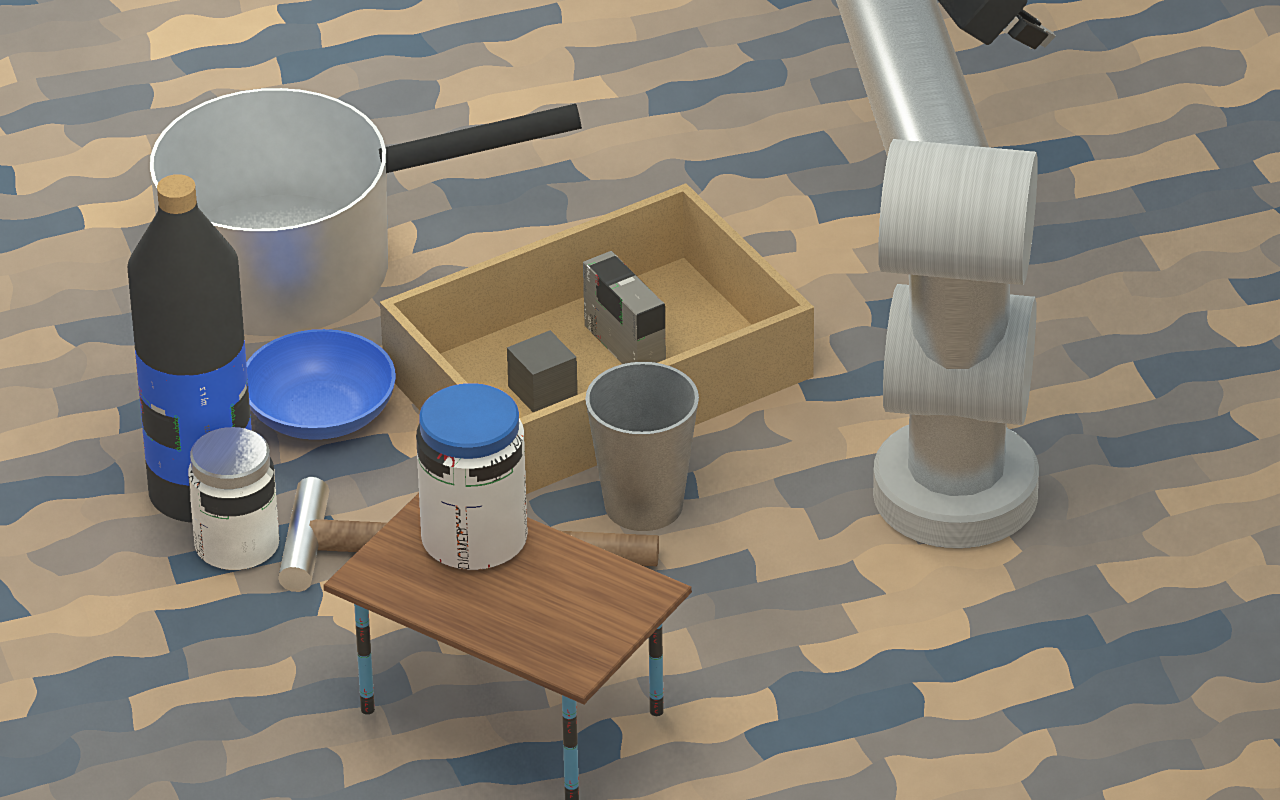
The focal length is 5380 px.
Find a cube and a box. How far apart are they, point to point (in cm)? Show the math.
Cube: pixel (542, 371), depth ~ 444.1 cm
Box: pixel (623, 311), depth ~ 447.0 cm
Offset across the image ~ 8.3 cm
Depth offset = 447.0 - 444.1 = 2.9 cm
Total distance = sqrt(offset across the image**2 + depth offset**2) = sqrt(8.3**2 + 2.9**2) = 8.8 cm
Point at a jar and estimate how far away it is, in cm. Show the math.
Location: (471, 477)
Opposite edges: (467, 383), (476, 569)
Size in the image = sqrt((476 - 467)**2 + (569 - 383)**2) = 186 px
Real size ~ 14.4 cm
Distance = focal length * real size / size in the image = 5380 * 14.4 / 186 = 416.5 cm
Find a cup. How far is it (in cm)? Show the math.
Location: (642, 441)
Opposite edges: (642, 362), (642, 530)
Size in the image = 530 - 362 = 168 px
Real size ~ 13.6 cm
Distance = focal length * real size / size in the image = 5380 * 13.6 / 168 = 435.5 cm
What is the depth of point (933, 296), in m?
4.17
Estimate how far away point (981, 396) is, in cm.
424.1
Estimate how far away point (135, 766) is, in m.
4.15
